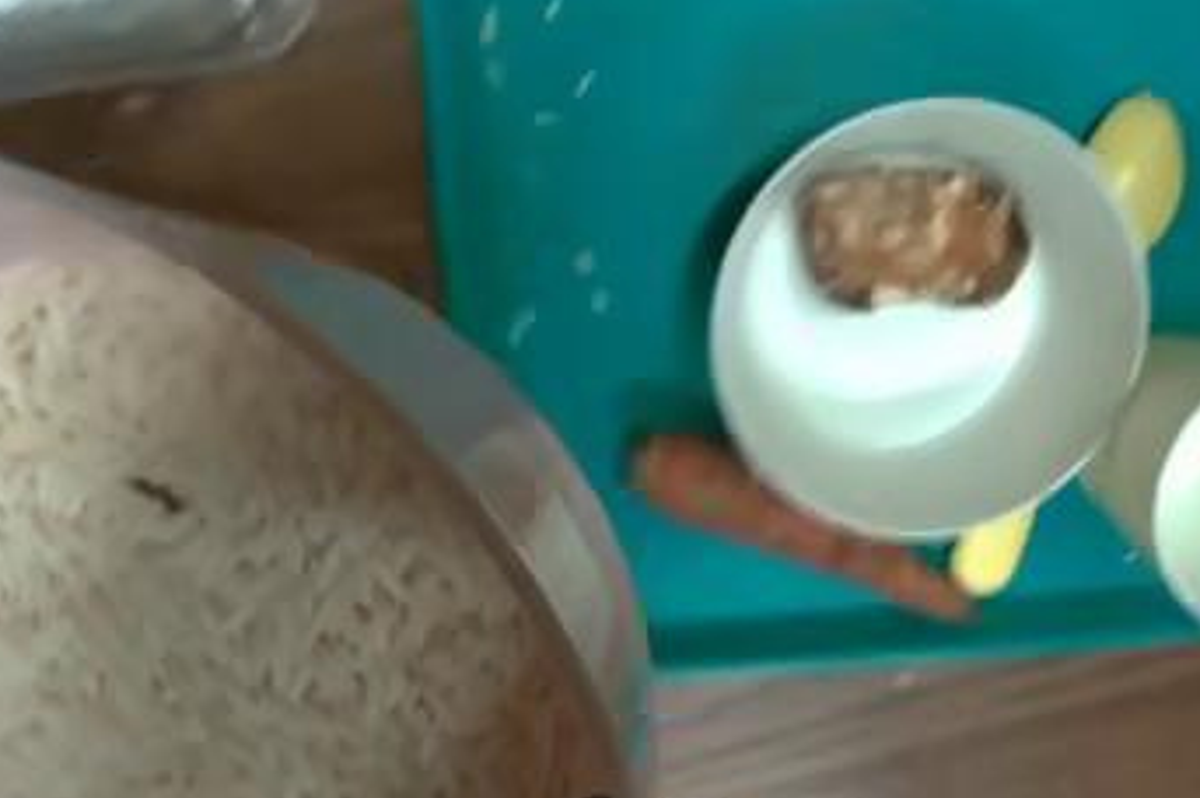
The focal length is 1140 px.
<question>From which side should air be blown at the brown scrap at <907, 232> to move it toward the photo's middle, left or right?</question>
<answer>right</answer>
<question>If this photo were rotated 90 degrees clockwise, would the brown scrap at <907, 232> end up nearer the top or bottom?</question>
<answer>bottom</answer>
